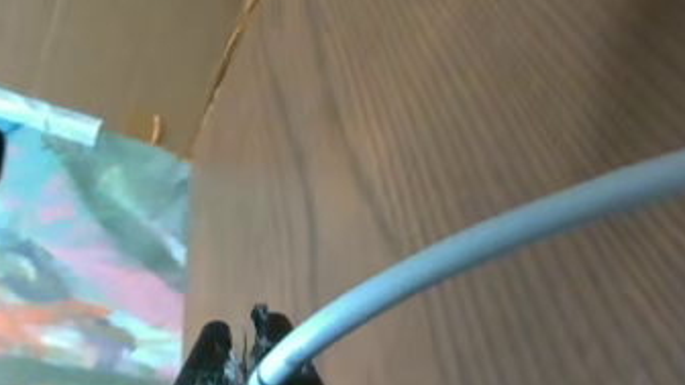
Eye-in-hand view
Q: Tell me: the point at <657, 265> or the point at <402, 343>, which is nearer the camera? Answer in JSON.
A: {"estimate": "point at <657, 265>"}
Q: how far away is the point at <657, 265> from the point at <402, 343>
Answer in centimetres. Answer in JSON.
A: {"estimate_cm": 10.0}
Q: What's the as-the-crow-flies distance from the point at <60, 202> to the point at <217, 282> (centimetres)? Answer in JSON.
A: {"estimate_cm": 37.6}
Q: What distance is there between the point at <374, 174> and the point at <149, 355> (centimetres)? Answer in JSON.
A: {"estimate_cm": 75.3}
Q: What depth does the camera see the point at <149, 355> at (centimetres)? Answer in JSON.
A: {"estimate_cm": 94.0}
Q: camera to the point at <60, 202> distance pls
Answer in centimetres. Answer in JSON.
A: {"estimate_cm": 75.0}
